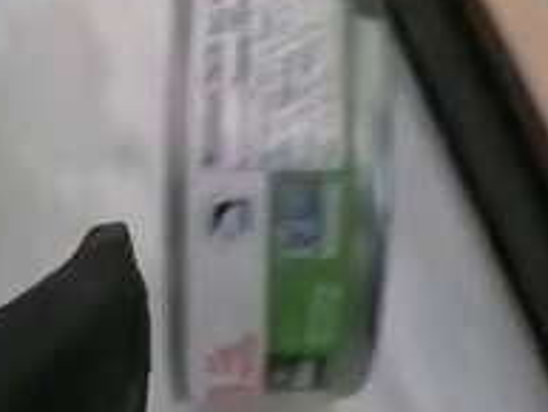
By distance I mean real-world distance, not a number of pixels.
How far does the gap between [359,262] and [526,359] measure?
0.275 ft

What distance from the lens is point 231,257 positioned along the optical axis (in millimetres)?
129

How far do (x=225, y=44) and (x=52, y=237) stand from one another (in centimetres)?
9.6

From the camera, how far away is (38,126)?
0.709 ft

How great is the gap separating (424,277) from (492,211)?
0.02m

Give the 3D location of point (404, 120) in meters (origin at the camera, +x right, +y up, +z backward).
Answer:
(0.031, 0.020, -0.217)

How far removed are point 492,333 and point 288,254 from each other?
87 millimetres

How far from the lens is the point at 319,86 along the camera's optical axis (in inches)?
4.95

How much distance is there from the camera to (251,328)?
5.35 inches

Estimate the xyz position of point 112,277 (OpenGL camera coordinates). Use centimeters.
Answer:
(-1.6, -0.7, -9.3)

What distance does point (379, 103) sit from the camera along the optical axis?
128 mm

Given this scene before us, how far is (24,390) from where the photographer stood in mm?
71

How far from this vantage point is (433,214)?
21.0 centimetres

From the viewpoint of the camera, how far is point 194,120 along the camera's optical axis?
4.92 inches

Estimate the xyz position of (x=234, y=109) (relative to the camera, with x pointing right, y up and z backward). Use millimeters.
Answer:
(-5, 13, -125)

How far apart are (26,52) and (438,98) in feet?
0.33

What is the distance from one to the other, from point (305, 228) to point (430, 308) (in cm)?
8.3

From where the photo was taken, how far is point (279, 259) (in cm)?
13.0
